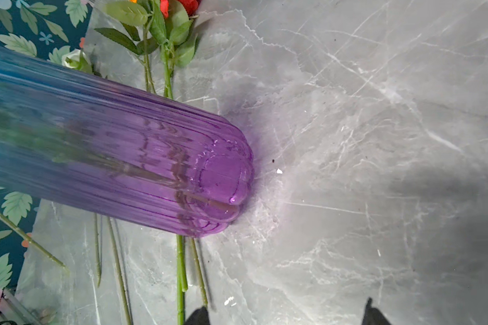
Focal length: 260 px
Prompt: Which lateral direction increases the gripper's distance from the green stem at pixel x=118, y=263? Return JSON.
Response: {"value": "right"}

Prompt: Seen from the camera, does the green stem at pixel x=118, y=263 have to move closer or farther to get over to the vase at pixel x=9, y=120? Return JSON.
Response: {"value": "closer"}

Prompt: From the gripper, is the vase at pixel x=9, y=120 toward the right or left edge of the image? Return JSON.
Response: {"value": "left"}

Prompt: To increase the distance from the vase at pixel x=9, y=120, which vertical direction in the image should the gripper take? Return JSON.
Response: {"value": "down"}

